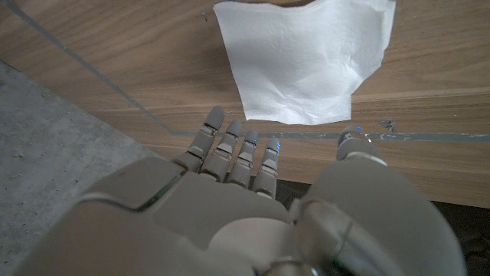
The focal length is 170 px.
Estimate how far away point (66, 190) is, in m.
0.410
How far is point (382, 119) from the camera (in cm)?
20.7
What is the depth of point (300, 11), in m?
0.130
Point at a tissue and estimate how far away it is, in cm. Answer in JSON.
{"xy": [304, 57], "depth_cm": 16.2}
